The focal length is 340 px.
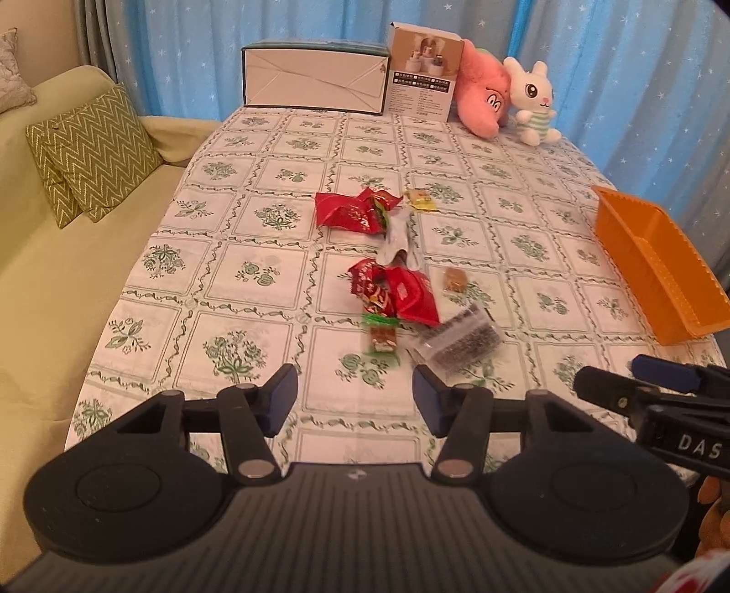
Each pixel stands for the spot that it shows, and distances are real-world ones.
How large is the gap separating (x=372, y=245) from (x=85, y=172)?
38.99 inches

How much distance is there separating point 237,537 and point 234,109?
1.26 meters

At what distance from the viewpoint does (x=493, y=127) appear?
0.56 metres

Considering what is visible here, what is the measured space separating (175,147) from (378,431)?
3.849 feet

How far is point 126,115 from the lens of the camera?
0.86 meters

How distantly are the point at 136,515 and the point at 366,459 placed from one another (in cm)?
19.4

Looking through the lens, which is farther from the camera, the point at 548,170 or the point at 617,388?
the point at 548,170

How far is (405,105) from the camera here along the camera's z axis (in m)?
0.60

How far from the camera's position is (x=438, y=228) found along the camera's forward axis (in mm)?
382

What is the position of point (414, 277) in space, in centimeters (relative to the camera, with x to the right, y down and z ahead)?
(5.0, -0.9, 28.6)

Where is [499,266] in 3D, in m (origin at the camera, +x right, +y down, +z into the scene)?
(0.157, -0.025, 0.352)

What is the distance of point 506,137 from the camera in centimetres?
61.4

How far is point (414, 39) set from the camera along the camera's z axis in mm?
494

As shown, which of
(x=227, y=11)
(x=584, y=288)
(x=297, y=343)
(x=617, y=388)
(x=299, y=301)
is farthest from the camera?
(x=227, y=11)

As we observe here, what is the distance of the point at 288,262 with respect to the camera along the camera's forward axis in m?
0.32

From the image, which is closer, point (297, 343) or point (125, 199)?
point (297, 343)

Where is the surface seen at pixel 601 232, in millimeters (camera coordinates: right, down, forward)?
(367, -84, 409)

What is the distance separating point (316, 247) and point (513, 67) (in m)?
0.57

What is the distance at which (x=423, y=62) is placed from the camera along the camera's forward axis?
20.80 inches

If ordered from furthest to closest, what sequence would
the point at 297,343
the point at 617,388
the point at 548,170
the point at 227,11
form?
1. the point at 227,11
2. the point at 548,170
3. the point at 297,343
4. the point at 617,388

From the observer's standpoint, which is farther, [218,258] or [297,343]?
[218,258]

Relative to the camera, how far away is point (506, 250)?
371 mm

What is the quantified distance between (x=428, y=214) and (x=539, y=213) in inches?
7.18
